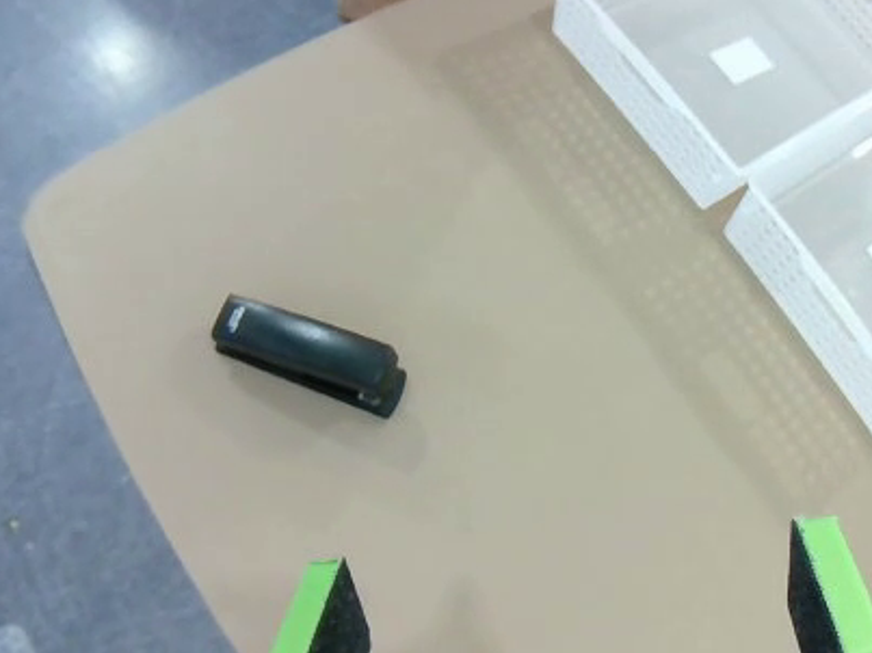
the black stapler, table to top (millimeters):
58
